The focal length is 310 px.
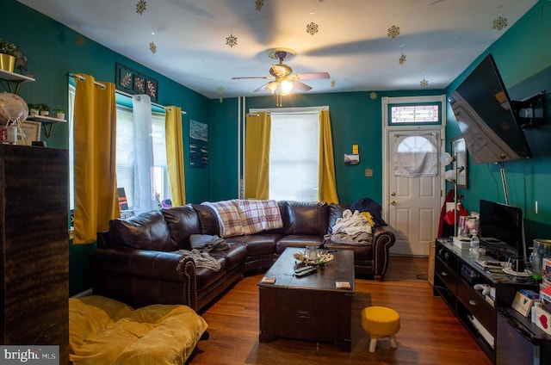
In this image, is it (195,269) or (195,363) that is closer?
(195,363)

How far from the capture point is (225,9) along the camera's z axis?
254 centimetres

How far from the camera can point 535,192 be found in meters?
2.49

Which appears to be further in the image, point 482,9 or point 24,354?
point 482,9

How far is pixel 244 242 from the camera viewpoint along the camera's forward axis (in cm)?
400

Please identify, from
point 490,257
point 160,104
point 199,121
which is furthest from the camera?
point 199,121

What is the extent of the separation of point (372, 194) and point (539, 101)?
2.81 meters

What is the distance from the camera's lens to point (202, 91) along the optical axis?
200 inches

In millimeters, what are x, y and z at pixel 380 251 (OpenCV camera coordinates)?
(1264, 837, 3795)

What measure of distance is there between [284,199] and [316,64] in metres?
2.30

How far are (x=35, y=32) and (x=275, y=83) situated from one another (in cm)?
212

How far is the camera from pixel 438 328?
8.70 feet

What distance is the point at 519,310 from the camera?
1931mm

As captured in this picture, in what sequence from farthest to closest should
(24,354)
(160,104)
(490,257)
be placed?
(160,104) > (490,257) > (24,354)

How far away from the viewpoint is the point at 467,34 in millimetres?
2979

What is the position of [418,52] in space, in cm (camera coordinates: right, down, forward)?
(154, -140, 338)

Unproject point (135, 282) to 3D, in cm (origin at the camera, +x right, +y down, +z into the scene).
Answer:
(-121, 86, 271)

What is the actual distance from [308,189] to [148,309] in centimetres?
322

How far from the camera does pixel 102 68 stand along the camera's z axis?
324 cm

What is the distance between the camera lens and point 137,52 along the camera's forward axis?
343cm

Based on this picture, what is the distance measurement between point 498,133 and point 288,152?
315cm

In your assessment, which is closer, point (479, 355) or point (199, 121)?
point (479, 355)

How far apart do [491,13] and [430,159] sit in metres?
2.60
